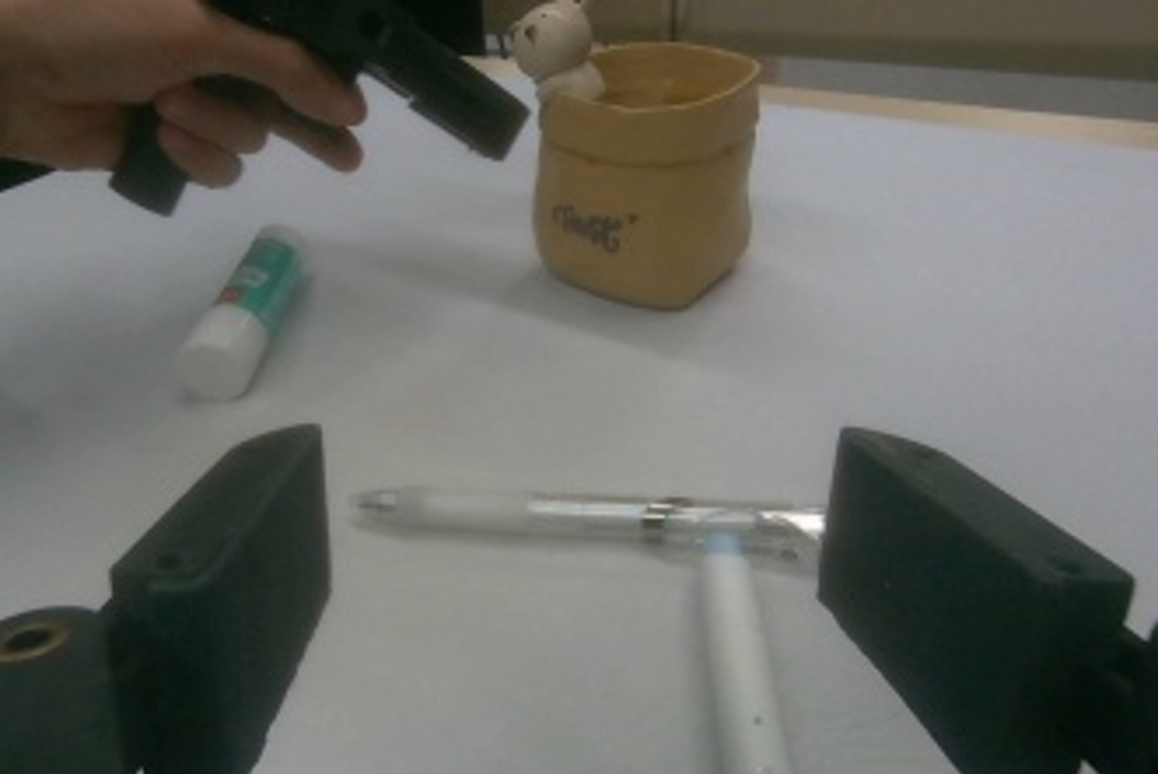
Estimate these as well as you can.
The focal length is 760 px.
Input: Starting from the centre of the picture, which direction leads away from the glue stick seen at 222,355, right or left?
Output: right
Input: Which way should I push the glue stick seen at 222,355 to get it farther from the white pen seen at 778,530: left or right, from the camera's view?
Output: left
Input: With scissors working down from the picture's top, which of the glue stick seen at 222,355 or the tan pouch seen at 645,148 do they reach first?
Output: the tan pouch
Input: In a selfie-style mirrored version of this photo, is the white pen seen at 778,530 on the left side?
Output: yes
